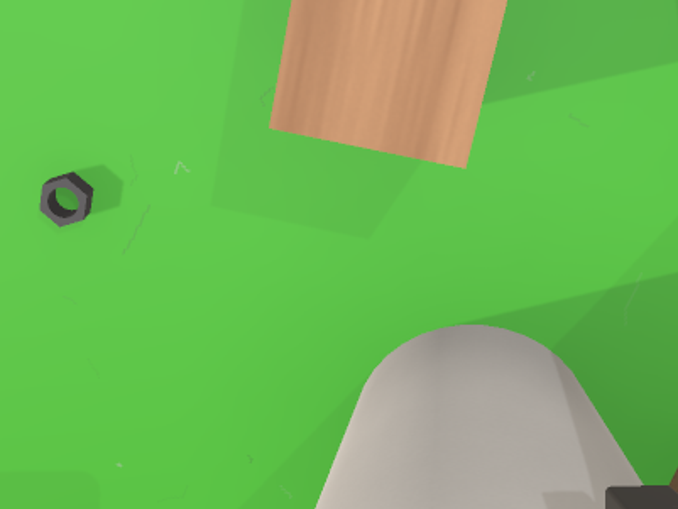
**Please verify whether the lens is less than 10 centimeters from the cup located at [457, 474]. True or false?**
False.

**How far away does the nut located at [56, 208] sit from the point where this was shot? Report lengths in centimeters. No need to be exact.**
I'd say 22 centimeters.

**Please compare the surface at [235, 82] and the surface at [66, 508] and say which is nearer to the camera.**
The surface at [235, 82], by the look of it.

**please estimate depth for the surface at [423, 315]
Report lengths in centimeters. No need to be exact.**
It's 22 centimeters away.

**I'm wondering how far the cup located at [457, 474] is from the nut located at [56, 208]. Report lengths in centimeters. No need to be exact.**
It comes to 11 centimeters.

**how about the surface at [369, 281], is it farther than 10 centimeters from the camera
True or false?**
True.

